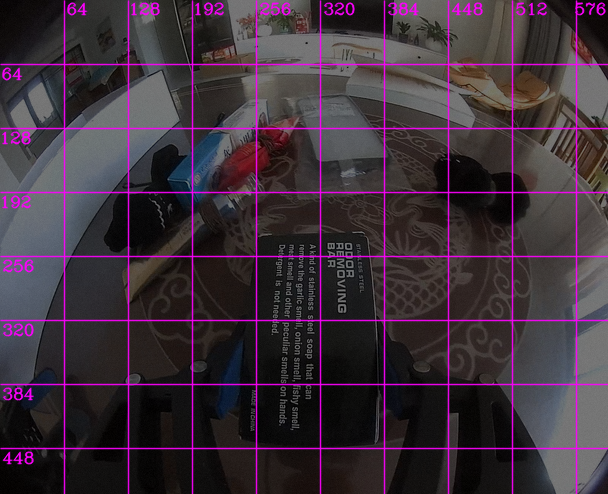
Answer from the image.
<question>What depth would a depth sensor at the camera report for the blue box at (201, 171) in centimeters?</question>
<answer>The distance between the lens and the blue box at (201, 171) is 15.2 cm.</answer>
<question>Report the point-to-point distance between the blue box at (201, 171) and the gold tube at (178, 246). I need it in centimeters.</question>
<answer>Measured point to point, the blue box at (201, 171) and the gold tube at (178, 246) are 5.8 cm apart.</answer>
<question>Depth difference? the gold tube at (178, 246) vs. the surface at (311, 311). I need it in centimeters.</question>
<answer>The gold tube at (178, 246) is farther from the camera than the surface at (311, 311) by 4.7 cm.</answer>
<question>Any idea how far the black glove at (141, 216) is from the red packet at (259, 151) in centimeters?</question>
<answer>distance from the black glove at (141, 216) to the red packet at (259, 151) is roughly 11.0 cm</answer>
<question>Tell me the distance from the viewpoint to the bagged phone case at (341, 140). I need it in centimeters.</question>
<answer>In this image, the depth of the bagged phone case at (341, 140) is roughly 20.3 cm.</answer>
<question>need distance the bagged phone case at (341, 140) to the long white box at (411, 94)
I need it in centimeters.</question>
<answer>Measured in 3D, the distance from the bagged phone case at (341, 140) to the long white box at (411, 94) is 18.4 cm.</answer>
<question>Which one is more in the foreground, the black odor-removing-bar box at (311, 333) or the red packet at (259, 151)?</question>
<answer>In the comparison between the black odor-removing-bar box at (311, 333) and the red packet at (259, 151), the closer to the camera is the black odor-removing-bar box.</answer>
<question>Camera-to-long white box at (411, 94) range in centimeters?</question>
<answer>The distance between the lens and the long white box at (411, 94) is 25.5 cm.</answer>
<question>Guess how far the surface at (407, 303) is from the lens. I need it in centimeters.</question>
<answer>From the lens, the surface at (407, 303) is about 13.7 cm away.</answer>
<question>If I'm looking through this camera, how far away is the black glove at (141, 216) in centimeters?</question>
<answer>The camera is separated from the black glove at (141, 216) by 14.3 cm.</answer>
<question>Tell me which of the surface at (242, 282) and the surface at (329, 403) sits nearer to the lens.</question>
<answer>Of the surface at (242, 282) and the surface at (329, 403), the camera is closer to the surface at (329, 403).</answer>
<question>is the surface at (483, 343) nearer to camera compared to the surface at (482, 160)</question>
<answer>yes</answer>
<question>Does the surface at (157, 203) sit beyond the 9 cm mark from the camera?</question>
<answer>yes</answer>
